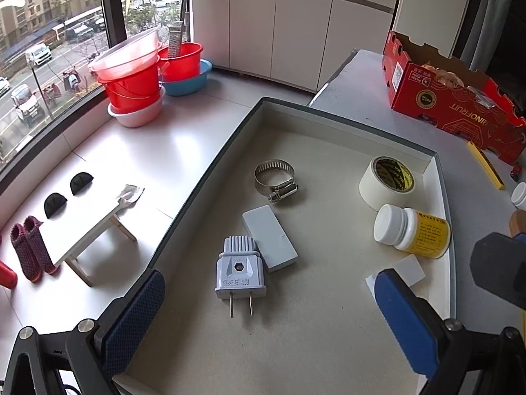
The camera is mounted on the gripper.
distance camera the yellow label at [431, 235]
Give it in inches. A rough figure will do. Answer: It's roughly 6 in from the lens.
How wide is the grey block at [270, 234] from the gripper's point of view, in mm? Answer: It measures about 22 mm.
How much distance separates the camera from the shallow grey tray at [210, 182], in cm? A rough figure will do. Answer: Roughly 19 cm from the viewpoint.
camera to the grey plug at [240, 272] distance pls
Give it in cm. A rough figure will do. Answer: 15 cm or so.
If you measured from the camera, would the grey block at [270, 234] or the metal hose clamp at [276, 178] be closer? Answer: the grey block
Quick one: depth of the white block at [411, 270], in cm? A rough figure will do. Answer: I'd estimate 17 cm.
